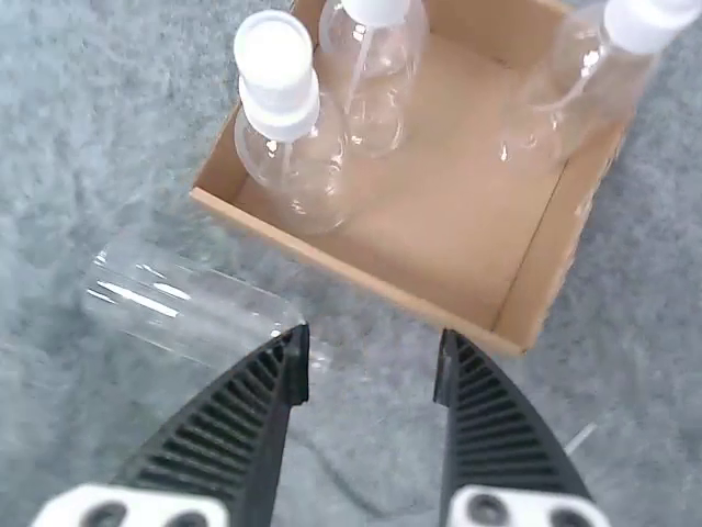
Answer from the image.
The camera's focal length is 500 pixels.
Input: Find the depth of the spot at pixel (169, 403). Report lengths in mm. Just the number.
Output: 254
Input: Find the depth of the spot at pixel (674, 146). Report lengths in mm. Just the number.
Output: 263
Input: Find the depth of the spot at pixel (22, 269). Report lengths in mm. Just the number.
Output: 267
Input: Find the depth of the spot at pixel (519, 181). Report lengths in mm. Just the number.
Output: 262
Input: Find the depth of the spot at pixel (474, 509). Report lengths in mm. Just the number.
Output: 74
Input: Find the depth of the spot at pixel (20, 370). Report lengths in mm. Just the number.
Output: 259
